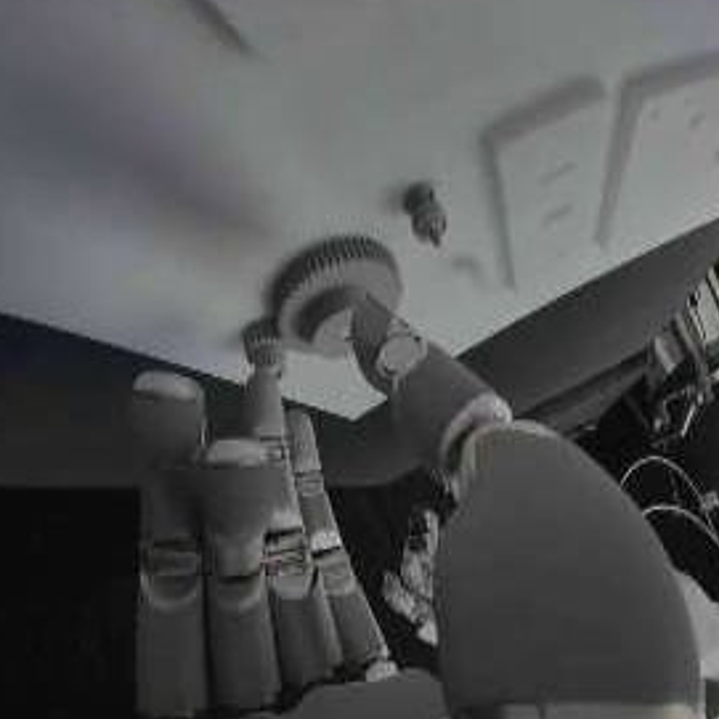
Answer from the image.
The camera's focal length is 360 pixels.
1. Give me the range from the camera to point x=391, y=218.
149 mm
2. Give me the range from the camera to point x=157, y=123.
86 mm
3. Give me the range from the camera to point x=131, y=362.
160 mm
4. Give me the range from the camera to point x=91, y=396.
164 mm
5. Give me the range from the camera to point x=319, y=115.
104 mm
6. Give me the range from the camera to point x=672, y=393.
958 mm
